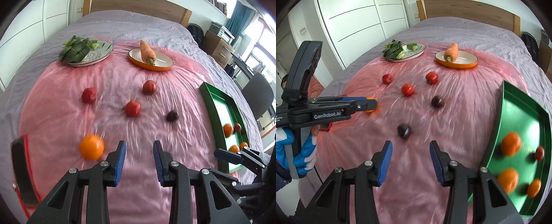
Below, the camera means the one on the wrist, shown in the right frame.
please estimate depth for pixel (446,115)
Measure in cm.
21.2 centimeters

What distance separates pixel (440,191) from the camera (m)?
0.133 meters

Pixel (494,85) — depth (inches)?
9.0 inches

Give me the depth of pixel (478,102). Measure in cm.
20.9 centimeters

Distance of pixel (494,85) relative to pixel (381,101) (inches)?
13.0 inches

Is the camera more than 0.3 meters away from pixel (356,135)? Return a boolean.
false

